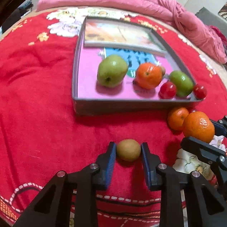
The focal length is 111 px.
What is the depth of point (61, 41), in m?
0.155
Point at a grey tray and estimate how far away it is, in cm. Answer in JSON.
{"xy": [131, 105], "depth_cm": 13.0}
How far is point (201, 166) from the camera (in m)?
0.157
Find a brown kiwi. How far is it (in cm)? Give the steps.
Position in the image: (128, 150)
Opposite edges: (128, 138), (128, 162)
Apparent size = 162 - 138 = 24 px
Real size ≈ 2.6 cm
Depth = focal length * real size / apparent size = 111 * 2.6 / 24 = 12.0 cm
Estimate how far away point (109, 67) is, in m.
0.123
